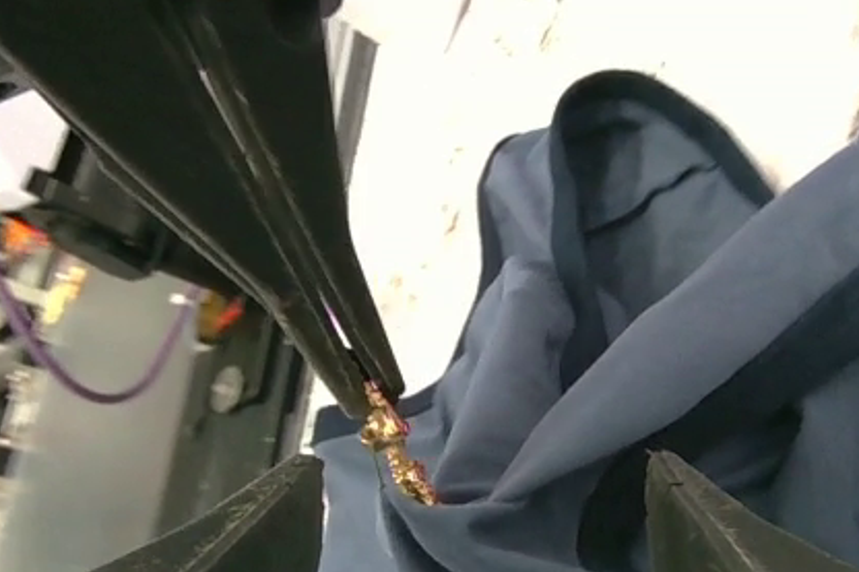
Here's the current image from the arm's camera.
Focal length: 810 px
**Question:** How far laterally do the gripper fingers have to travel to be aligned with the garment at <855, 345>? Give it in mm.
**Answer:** right: 79 mm

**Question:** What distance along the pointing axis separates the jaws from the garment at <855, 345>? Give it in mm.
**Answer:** ~33 mm

